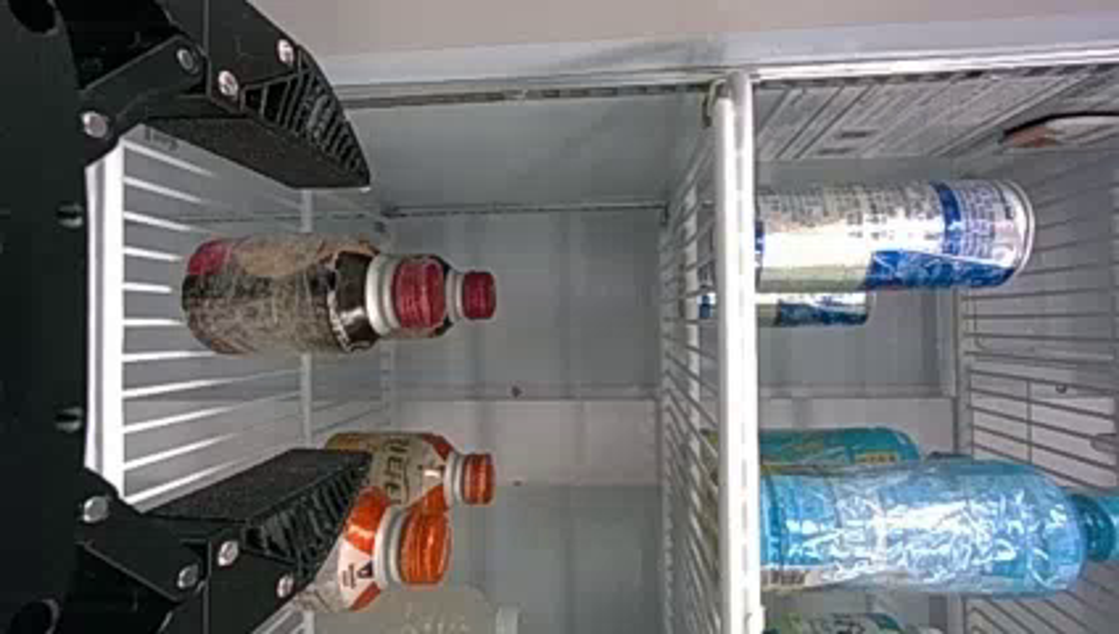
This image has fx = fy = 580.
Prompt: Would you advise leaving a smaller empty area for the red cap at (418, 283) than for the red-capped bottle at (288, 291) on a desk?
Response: yes

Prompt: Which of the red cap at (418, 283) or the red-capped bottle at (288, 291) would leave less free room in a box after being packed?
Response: the red-capped bottle

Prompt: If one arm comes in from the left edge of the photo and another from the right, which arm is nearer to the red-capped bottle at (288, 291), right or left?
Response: left

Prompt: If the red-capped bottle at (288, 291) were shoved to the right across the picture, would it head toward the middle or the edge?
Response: the middle

